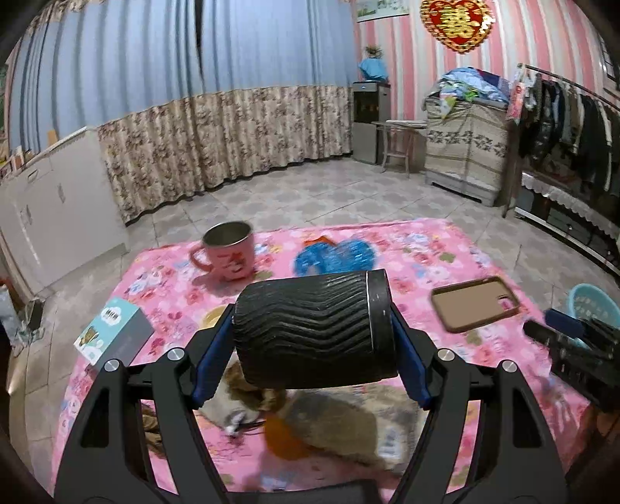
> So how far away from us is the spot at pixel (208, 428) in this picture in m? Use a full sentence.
Measured from the camera, the spot at pixel (208, 428) is 0.16 m away.
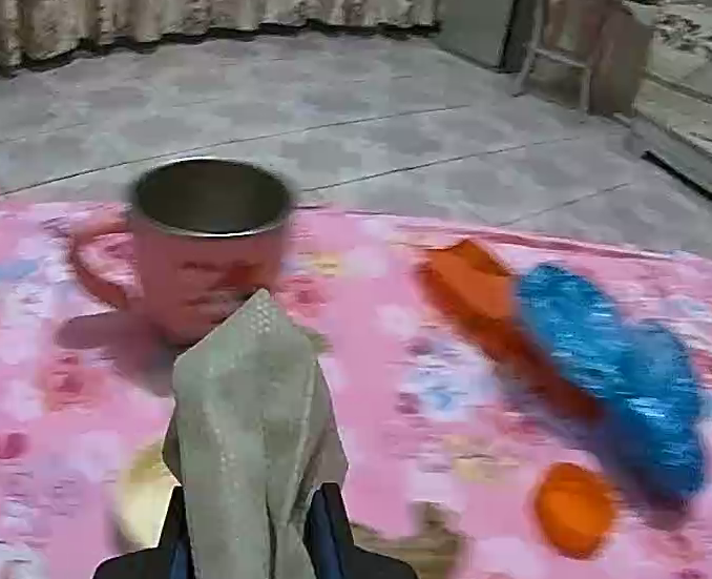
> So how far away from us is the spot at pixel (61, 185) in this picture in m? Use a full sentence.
Measured from the camera, the spot at pixel (61, 185) is 1.33 m away.
